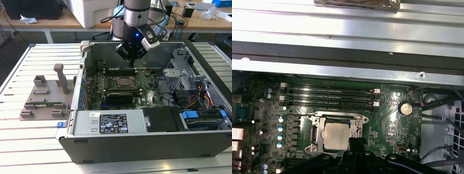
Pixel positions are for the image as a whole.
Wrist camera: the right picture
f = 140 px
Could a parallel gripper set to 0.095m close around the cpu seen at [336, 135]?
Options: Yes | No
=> Yes
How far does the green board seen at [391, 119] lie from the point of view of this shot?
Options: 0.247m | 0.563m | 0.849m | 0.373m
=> 0.247m
